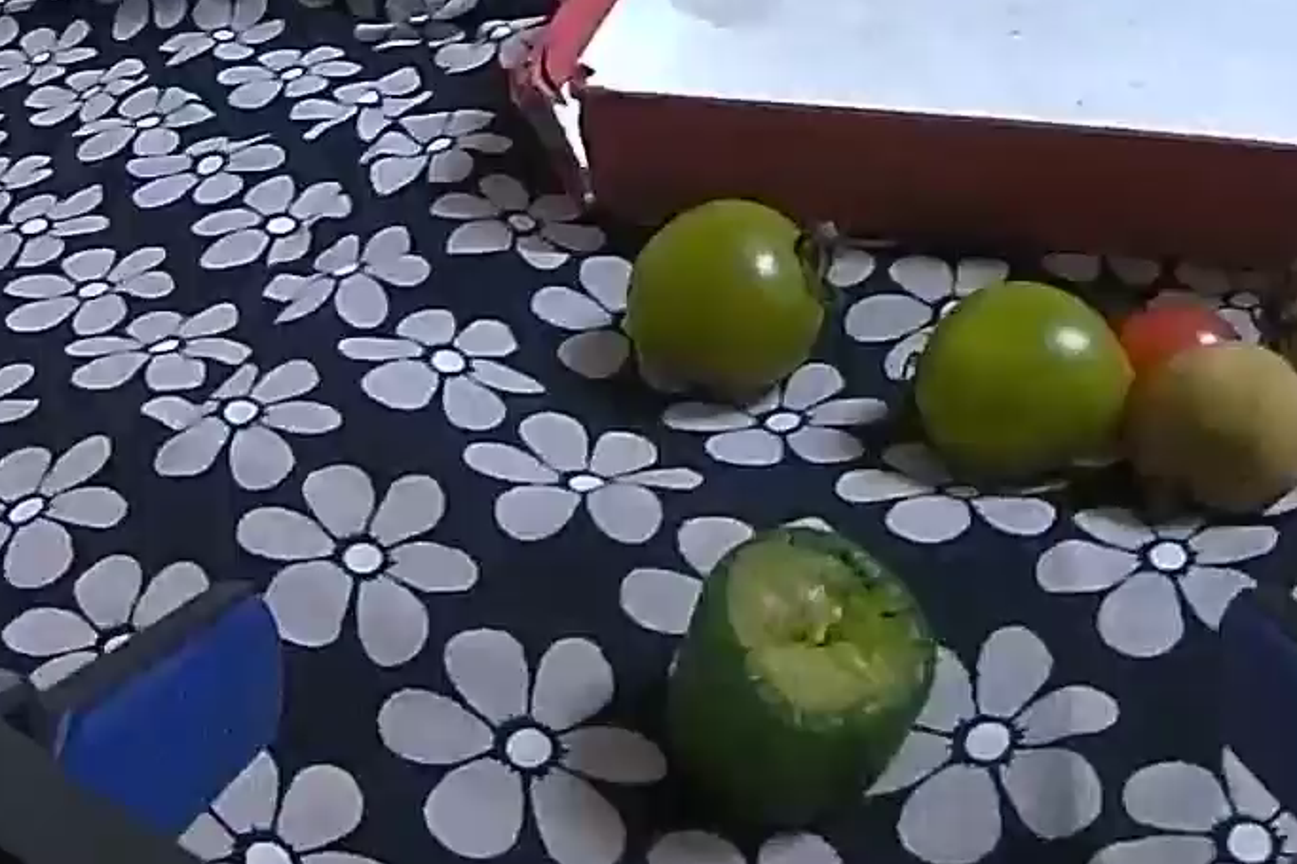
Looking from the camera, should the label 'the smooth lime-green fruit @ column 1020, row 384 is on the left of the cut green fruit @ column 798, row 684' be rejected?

yes

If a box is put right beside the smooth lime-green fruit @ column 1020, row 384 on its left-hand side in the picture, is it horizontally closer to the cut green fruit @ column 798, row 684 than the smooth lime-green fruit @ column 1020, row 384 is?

yes

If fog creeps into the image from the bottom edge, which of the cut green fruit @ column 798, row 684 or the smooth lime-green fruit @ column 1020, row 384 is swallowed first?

the cut green fruit

